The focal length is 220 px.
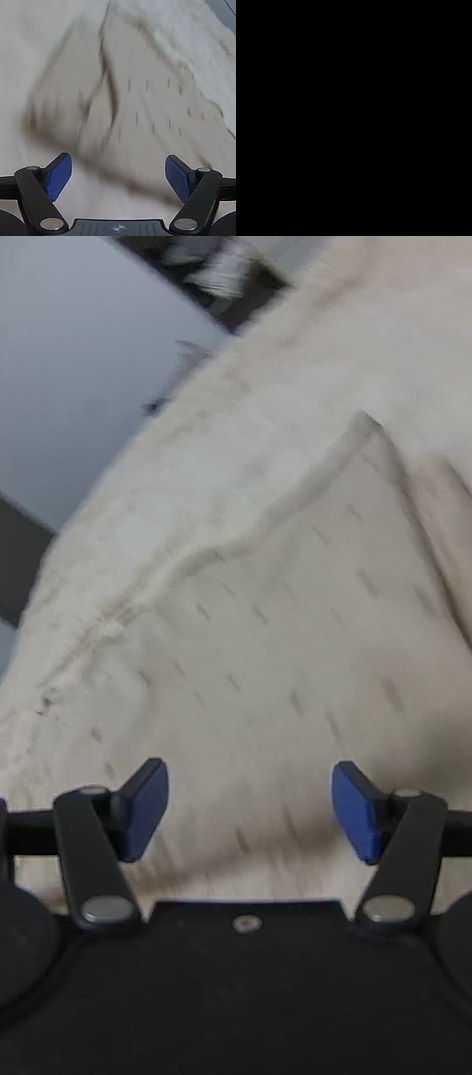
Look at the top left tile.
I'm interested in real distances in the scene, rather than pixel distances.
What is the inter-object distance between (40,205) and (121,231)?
3.1 centimetres

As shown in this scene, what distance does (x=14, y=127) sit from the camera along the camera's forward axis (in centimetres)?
18.1

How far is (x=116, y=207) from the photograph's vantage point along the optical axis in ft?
0.729

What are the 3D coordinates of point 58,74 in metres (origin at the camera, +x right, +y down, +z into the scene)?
(-0.065, -0.047, 0.238)

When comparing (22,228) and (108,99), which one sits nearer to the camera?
(22,228)

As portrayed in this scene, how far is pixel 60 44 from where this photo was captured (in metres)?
0.260

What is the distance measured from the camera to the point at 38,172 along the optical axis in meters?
0.100

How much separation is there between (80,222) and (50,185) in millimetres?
44

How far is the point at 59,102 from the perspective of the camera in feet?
0.728

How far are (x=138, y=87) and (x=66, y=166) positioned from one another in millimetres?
227

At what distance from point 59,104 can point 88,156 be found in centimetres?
6.0

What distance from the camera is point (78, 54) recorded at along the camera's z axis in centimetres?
27.6

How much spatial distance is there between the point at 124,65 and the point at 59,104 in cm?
14.6

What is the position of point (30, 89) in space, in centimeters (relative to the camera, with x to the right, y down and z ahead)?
(-8.5, -2.7, 20.6)

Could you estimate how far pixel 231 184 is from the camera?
87mm

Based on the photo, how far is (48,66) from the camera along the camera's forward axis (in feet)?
0.765

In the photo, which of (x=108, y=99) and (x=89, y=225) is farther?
(x=108, y=99)

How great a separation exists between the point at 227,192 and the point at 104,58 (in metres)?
0.258

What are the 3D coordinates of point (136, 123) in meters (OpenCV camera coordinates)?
(0.024, 0.008, 0.291)

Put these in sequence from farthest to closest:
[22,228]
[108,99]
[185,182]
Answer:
[108,99], [185,182], [22,228]

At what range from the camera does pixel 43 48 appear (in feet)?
0.783

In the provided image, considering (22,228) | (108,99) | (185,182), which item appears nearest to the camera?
(22,228)
